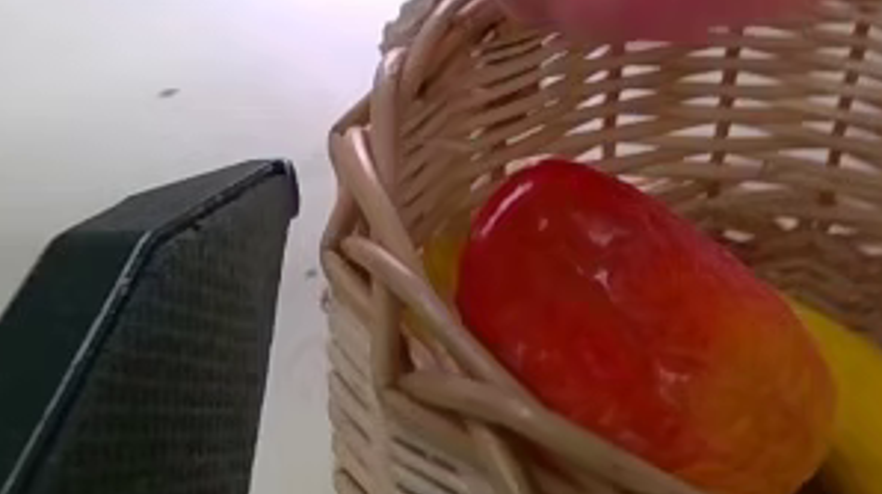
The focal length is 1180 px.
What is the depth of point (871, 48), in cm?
30.1
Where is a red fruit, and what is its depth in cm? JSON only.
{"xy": [628, 320], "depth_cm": 17.9}
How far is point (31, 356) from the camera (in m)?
0.065
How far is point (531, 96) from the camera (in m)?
0.276
